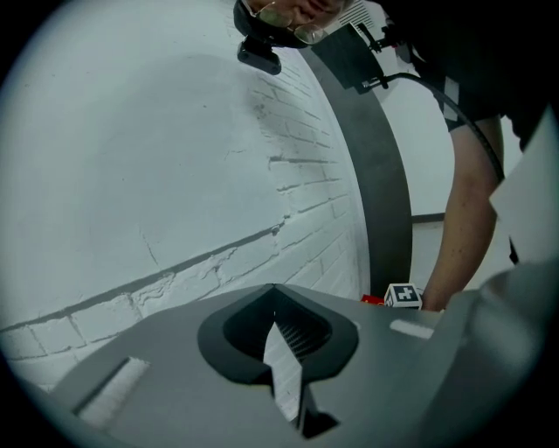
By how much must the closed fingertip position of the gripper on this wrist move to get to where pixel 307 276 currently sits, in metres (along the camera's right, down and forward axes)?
(0.057, 0.071, 0.182)

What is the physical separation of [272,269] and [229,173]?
0.176 metres

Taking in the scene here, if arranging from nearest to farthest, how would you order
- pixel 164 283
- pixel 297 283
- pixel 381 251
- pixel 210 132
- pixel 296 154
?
1. pixel 164 283
2. pixel 210 132
3. pixel 297 283
4. pixel 296 154
5. pixel 381 251

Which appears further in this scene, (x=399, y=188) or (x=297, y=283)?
(x=399, y=188)

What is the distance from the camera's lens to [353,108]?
1.478ft

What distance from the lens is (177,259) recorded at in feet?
0.439

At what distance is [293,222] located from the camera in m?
0.274

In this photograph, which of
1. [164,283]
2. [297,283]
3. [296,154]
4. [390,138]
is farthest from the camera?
[390,138]

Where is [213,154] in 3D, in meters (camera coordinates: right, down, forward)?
(-0.097, -0.101, 0.171)

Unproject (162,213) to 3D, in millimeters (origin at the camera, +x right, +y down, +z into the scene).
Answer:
(-138, -12, 126)

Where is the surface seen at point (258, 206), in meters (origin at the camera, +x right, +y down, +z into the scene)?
(-0.035, -0.028, 0.219)

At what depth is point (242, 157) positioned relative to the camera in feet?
0.668

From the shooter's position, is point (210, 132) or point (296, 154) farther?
point (296, 154)

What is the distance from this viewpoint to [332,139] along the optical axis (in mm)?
477

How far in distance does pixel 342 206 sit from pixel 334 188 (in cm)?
8.2

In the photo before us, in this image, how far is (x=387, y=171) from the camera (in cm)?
47.4

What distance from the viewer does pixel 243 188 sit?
0.663 feet

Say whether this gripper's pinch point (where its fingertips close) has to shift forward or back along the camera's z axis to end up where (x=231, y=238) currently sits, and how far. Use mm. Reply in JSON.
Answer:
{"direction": "forward", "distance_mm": 74}

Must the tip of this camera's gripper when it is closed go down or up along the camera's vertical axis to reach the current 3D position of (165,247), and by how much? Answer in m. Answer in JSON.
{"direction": "up", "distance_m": 0.025}

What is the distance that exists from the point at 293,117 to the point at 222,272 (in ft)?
1.338

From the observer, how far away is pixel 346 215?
18.96 inches

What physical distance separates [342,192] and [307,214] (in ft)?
0.863

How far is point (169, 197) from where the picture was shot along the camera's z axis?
0.133 metres

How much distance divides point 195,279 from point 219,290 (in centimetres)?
3.8

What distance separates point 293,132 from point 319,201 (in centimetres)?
19.7

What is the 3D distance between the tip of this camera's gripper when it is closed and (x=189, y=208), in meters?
0.146

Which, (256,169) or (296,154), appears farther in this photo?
(296,154)
